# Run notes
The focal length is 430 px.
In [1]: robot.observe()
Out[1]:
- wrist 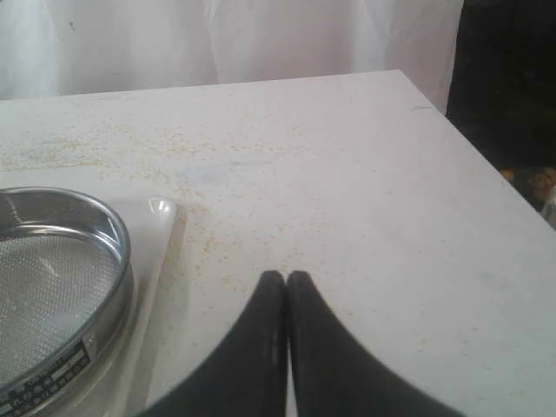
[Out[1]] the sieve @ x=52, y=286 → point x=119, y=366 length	0.101 m
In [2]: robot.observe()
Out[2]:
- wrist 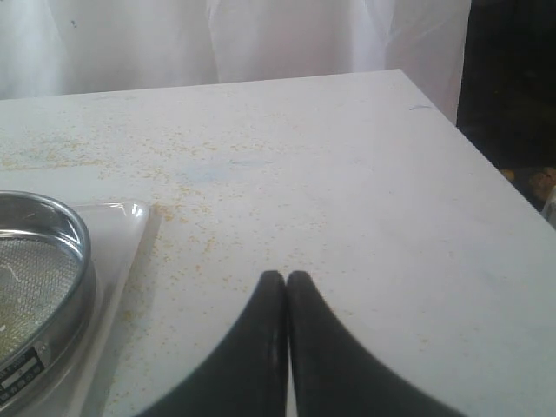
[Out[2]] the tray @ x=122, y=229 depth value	0.407 m
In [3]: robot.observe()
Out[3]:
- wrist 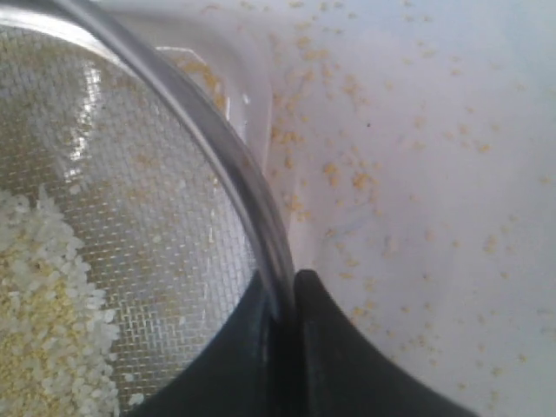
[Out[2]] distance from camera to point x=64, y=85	0.743 m
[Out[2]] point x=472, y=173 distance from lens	0.466 m
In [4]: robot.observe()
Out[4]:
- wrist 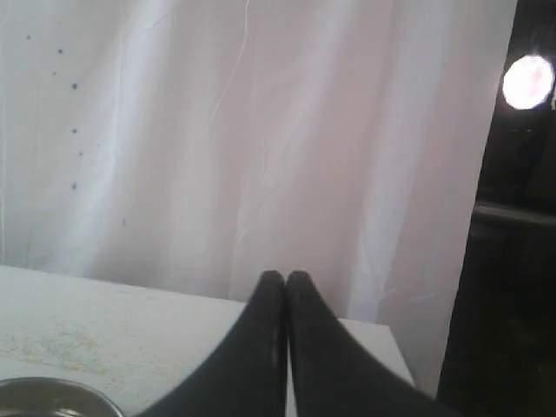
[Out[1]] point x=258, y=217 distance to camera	0.416 m
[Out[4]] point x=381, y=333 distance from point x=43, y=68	0.777 m
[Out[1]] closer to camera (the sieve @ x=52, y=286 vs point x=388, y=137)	the sieve @ x=52, y=286
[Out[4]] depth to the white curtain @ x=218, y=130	0.784 m
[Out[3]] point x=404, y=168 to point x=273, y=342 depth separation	0.050 m
